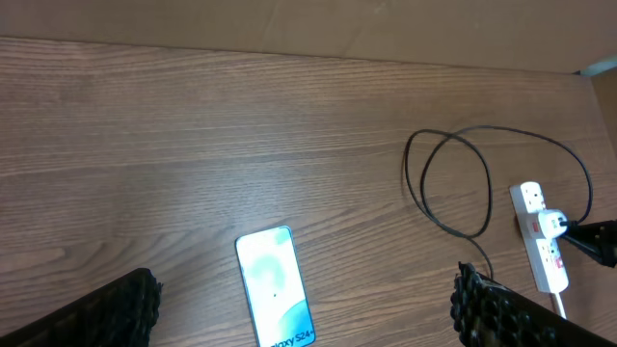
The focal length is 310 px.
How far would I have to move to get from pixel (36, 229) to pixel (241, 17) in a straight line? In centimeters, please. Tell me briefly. Best guess: 34.5 centimeters.
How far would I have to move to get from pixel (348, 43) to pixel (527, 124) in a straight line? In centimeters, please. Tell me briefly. Best guess: 46.7 centimeters.
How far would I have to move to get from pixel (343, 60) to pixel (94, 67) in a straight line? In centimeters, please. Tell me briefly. Best guess: 36.7 centimeters.
